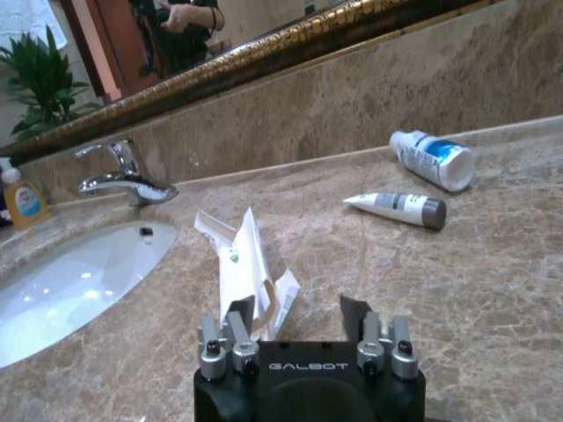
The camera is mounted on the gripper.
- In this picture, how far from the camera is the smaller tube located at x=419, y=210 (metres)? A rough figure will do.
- I'd estimate 0.28 metres.
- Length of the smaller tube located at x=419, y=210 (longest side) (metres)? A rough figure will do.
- Maybe 0.10 metres.
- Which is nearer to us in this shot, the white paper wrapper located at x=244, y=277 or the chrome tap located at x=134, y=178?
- The white paper wrapper is closer to the camera.
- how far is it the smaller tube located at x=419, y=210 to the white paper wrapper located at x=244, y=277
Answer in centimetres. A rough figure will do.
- Estimated: 18 centimetres.
